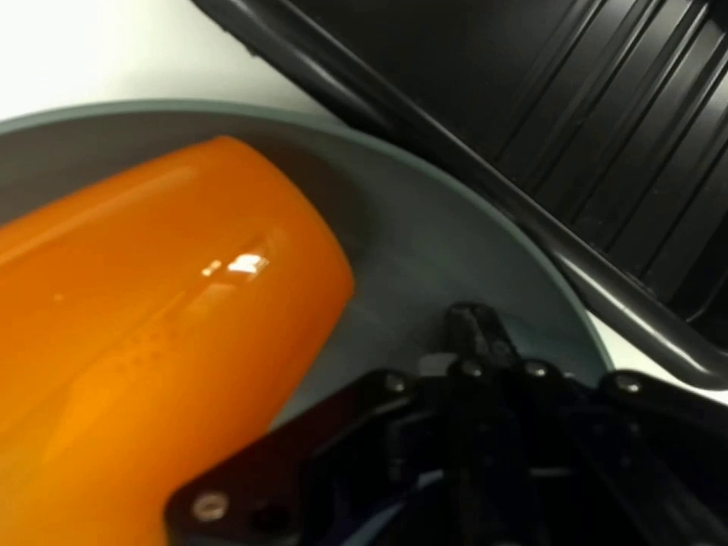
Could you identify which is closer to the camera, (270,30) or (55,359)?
(55,359)

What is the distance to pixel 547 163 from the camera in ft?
0.616

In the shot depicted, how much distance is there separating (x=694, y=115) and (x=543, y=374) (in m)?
0.134

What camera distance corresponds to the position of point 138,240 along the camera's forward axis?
11.1 cm

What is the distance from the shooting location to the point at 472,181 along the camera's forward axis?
5.94 inches

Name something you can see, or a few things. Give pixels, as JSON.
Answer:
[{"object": "round grey plate", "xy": [425, 227]}]

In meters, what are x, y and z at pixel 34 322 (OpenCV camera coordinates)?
(-0.059, 0.009, 0.100)

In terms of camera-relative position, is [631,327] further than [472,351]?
Yes

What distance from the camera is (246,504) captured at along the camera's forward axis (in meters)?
0.087

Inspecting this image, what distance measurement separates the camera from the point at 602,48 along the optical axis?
0.618 ft

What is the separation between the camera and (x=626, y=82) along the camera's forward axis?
19.1 centimetres

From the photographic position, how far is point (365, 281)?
0.564ft

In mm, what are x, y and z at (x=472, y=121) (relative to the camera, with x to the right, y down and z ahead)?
(35, -49, 181)

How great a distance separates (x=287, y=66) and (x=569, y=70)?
0.100 meters

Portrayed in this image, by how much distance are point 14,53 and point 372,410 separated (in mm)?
135

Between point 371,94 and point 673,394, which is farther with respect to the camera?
point 371,94

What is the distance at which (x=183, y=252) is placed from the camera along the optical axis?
11.3 cm

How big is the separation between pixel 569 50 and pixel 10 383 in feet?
0.601
